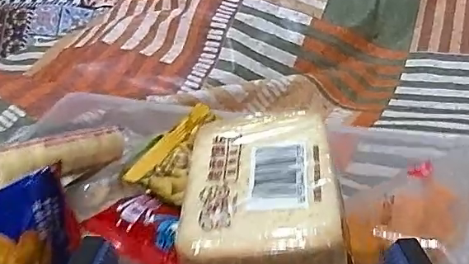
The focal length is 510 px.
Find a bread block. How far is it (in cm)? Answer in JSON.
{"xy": [260, 241], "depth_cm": 15.9}
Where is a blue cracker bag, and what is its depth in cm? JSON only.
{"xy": [3, 245], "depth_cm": 19.4}
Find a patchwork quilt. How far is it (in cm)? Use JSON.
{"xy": [438, 14], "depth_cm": 54.8}
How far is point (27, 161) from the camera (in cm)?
23.9
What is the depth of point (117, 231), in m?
0.220
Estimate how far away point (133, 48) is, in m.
0.521
